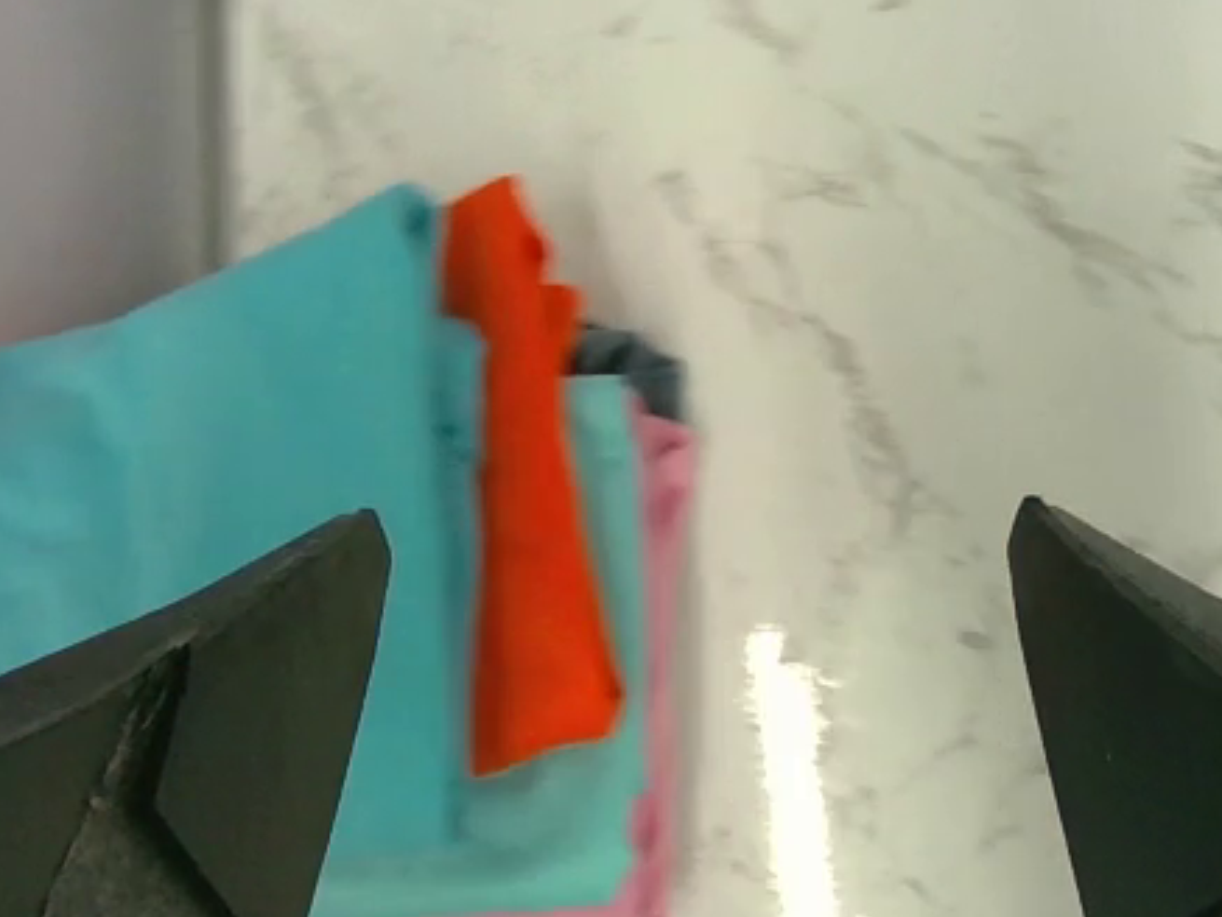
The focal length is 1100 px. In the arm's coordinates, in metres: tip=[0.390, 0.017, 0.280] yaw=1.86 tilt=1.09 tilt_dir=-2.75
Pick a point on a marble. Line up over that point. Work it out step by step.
Marble: pixel (1064, 116)
Spot straight below the gripper: (850, 590)
Offset right in the image ~ 0.087 m
Offset up in the image ~ 0.177 m
Image right, in the arm's axes = (cos(yaw), sin(yaw)) = (cos(1.86), sin(1.86)) = (-0.285, 0.958)
Image up, in the arm's axes = (-sin(yaw), cos(yaw)) = (-0.958, -0.285)
Move = offset right * image right + offset up * image up = 0.087 * (-0.285, 0.958) + 0.177 * (-0.958, -0.285) = (-0.194, 0.033) m
Goal = tip + move = (0.390, 0.017) + (-0.194, 0.033) = (0.196, 0.050) m
Length of the move = sqrt((-0.194)**2 + 0.033**2) = 0.197 m
Lined up before the move (within 0.02 m)? 0.197 >= 0.02, so no
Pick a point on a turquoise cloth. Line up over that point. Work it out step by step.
Turquoise cloth: pixel (107, 468)
Spot straight below the gripper: (850, 590)
Offset right in the image ~ -0.219 m
Offset up in the image ~ 0.037 m
Image right, in the arm's axes = (cos(yaw), sin(yaw)) = (cos(1.86), sin(1.86)) = (-0.285, 0.958)
Image up, in the arm's axes = (-sin(yaw), cos(yaw)) = (-0.958, -0.285)
Move = offset right * image right + offset up * image up = -0.219 * (-0.285, 0.958) + 0.037 * (-0.958, -0.285) = (0.027, -0.220) m
Goal = tip + move = (0.390, 0.017) + (0.027, -0.220) = (0.417, -0.203) m
Length of the move = sqrt(0.027**2 + (-0.220)**2) = 0.222 m
Lined up before the move (within 0.02 m)? 0.222 >= 0.02, so no
